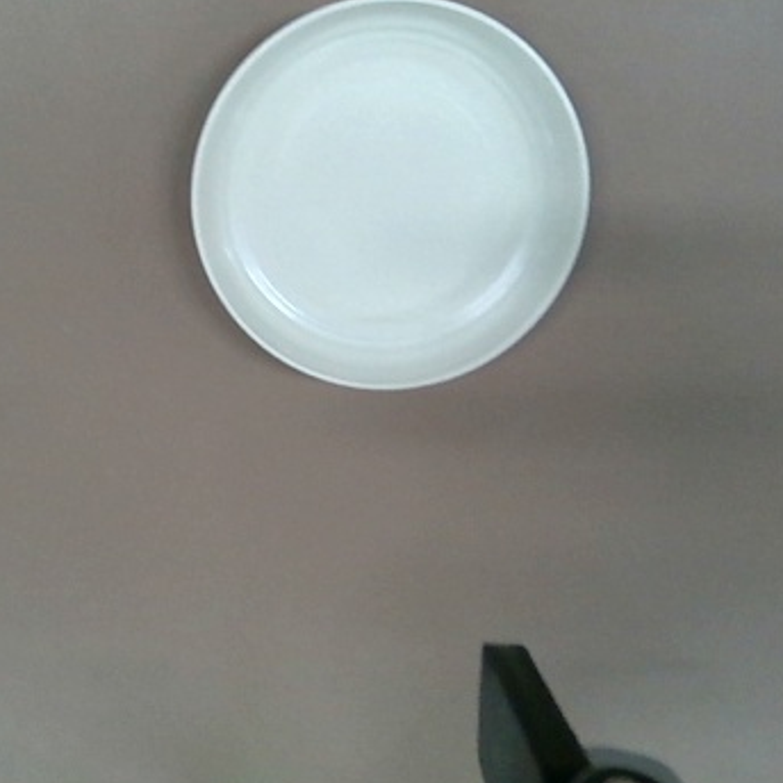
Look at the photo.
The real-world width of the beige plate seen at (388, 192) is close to 19.8 centimetres.
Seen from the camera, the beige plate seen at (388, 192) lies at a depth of 45.9 centimetres.
